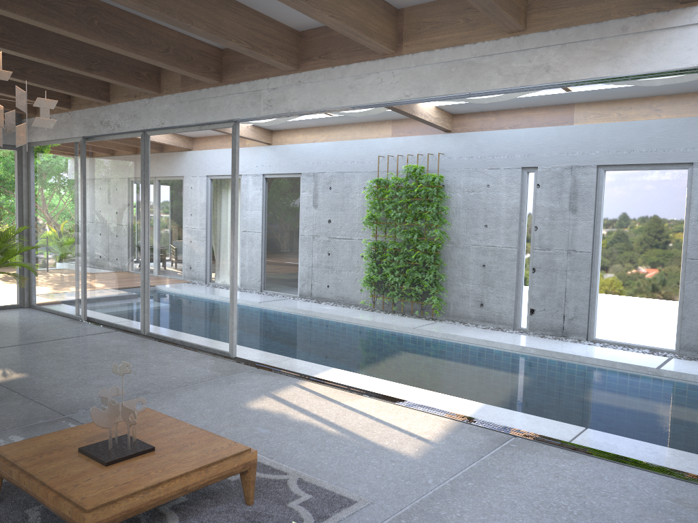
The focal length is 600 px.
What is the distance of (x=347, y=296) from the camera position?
11.3 m

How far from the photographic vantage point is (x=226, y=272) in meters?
7.09

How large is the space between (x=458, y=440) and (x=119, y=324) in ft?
18.7

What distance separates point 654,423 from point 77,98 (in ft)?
27.5

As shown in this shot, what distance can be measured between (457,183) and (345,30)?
526 centimetres

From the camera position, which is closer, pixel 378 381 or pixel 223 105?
pixel 378 381

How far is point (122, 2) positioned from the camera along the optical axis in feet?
15.1

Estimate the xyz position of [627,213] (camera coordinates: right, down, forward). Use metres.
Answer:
(3.79, -0.65, 8.23)

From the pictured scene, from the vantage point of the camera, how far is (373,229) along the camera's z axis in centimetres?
1065

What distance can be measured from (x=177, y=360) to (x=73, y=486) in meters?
3.97

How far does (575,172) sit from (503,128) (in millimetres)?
1376

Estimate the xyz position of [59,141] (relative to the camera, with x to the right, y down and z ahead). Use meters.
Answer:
(-4.44, -1.85, 9.28)

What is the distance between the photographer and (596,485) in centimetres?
395

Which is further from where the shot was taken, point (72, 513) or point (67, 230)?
point (67, 230)

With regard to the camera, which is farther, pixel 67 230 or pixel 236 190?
pixel 67 230

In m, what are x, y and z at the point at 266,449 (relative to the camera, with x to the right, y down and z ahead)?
(-0.60, 1.37, 4.39)

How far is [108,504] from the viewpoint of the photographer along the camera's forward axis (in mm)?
2833

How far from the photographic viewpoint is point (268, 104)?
249 inches

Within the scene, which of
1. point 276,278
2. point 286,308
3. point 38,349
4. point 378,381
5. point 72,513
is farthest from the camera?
point 276,278

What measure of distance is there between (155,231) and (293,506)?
5.27 m

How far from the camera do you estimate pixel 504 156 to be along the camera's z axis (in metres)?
9.23

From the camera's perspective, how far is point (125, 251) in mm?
8427

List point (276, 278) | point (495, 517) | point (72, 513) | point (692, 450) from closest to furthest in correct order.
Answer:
1. point (72, 513)
2. point (495, 517)
3. point (692, 450)
4. point (276, 278)
